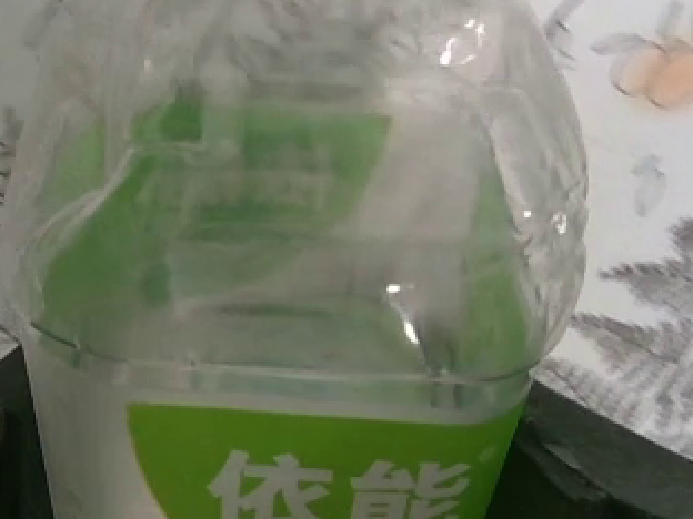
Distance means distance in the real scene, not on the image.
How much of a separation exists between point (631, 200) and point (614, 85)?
0.03 m

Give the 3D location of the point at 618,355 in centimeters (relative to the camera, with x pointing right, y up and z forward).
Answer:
(5.5, -1.9, 18.3)

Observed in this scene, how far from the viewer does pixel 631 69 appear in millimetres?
140

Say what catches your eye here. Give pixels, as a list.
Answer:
- green-and-white label (298,426)

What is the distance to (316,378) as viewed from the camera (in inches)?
3.19

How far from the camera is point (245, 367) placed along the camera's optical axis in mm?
81

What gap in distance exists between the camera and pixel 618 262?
16.6cm

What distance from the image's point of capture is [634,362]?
18.5cm

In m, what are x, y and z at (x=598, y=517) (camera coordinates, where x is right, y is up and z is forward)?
(0.022, -0.023, 0.079)

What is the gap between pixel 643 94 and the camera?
143mm

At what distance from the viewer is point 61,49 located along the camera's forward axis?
0.375ft

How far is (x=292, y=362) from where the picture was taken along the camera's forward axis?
3.19 inches
